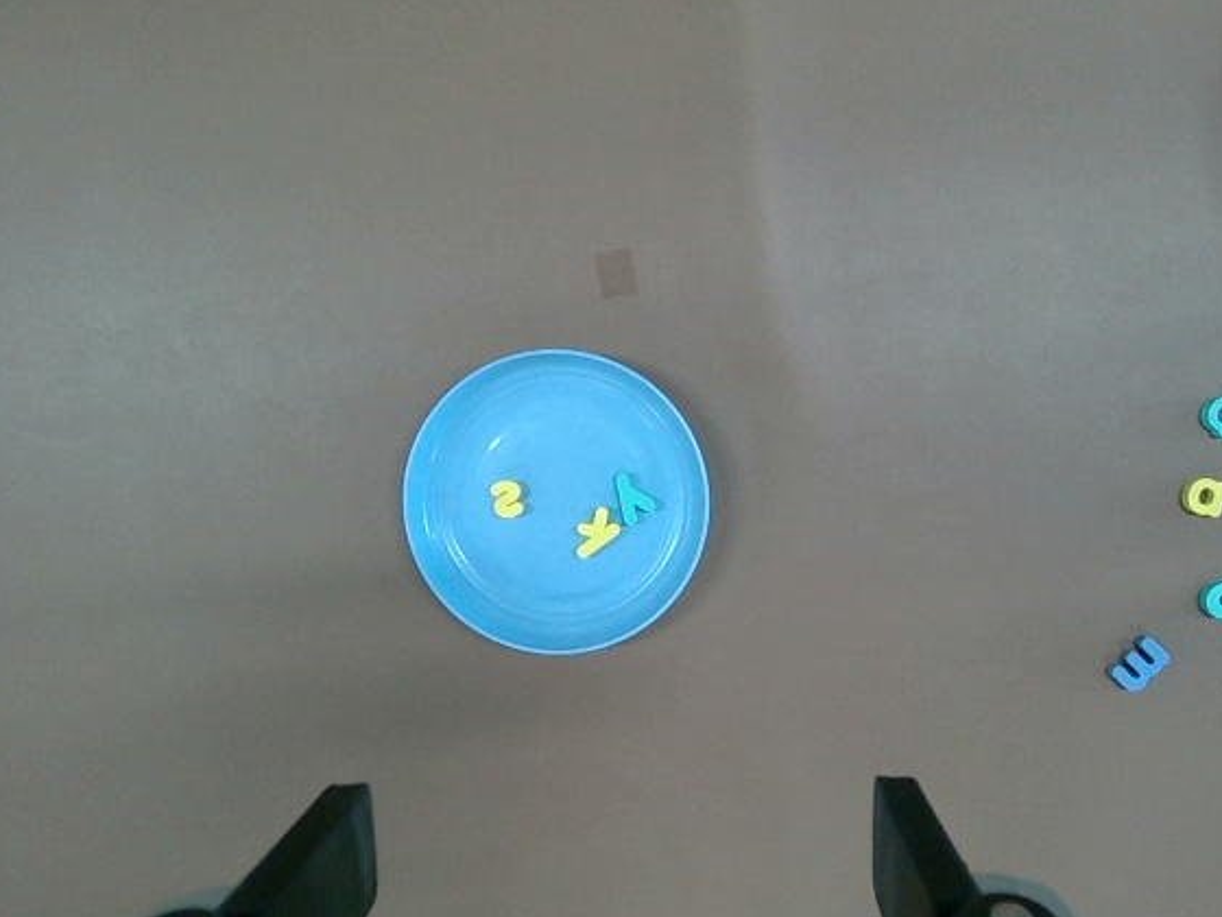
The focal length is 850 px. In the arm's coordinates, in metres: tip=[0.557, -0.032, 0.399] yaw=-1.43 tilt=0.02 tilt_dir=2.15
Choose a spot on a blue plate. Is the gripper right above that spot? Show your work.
Blue plate: pixel (546, 439)
Spot straight below the gripper: (676, 513)
Offset right in the picture ≈ -0.085 m
Offset up in the picture ≈ 0.050 m
Picture right, in the arm's axes = (cos(yaw), sin(yaw)) = (cos(-1.43), sin(-1.43)) = (0.140, -0.990)
Picture up, in the arm's axes = (-sin(yaw), cos(yaw)) = (0.990, 0.140)
Move = offset right × picture right + offset up × picture up = -0.085 × (0.140, -0.990) + 0.050 × (0.990, 0.140) = (0.038, 0.091) m
Target = tip + move = (0.557, -0.032) + (0.038, 0.091) = (0.595, 0.059) m
Length of the move = √(0.038² + 0.091²) = 0.099 m
Lined up (within 0.02 m)? 0.099 ≥ 0.02, so no
